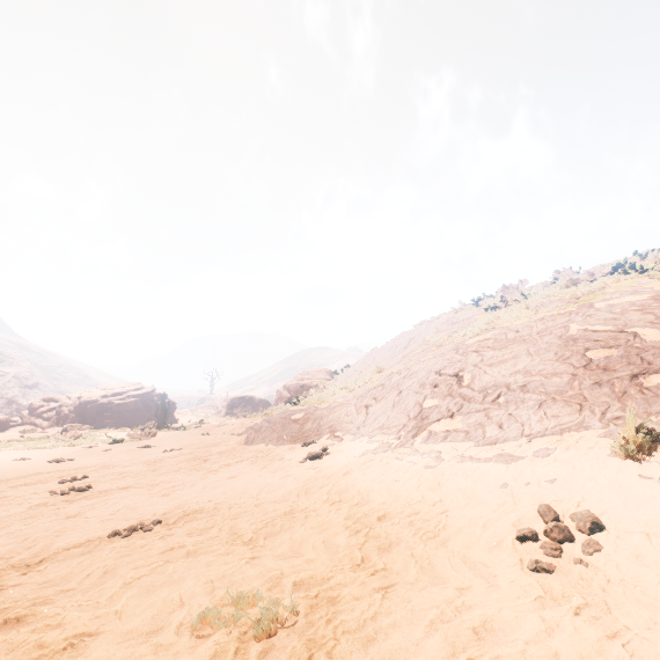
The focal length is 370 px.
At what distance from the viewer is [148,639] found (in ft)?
7.85

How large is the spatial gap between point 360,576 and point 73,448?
1764 centimetres

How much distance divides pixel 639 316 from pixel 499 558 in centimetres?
596

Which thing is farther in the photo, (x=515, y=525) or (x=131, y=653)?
(x=515, y=525)

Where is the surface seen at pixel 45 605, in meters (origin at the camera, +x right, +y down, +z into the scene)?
(-2.14, 2.08, 2.93)

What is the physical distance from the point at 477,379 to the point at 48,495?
8295mm

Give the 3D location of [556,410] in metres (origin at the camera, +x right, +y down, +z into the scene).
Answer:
(3.34, 1.19, 5.37)

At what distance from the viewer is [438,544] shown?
3.32 meters

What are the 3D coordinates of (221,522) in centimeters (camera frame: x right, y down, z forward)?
(-134, 242, 475)

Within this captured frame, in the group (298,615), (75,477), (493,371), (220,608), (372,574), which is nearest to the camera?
(298,615)

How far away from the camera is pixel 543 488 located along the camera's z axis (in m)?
3.90

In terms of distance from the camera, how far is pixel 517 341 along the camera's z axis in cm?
790

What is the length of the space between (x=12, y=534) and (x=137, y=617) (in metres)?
3.39

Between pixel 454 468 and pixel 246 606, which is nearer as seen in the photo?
pixel 246 606

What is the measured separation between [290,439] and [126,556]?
7.49m

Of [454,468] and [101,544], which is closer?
[101,544]

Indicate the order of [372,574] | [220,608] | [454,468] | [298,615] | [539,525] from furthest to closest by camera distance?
1. [454,468]
2. [539,525]
3. [372,574]
4. [220,608]
5. [298,615]

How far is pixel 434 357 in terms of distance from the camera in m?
9.82

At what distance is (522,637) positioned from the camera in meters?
2.09

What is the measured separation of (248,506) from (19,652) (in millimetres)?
3202

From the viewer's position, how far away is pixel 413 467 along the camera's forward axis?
17.9 feet

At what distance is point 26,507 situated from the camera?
614 cm

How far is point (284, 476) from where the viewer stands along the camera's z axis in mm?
6895
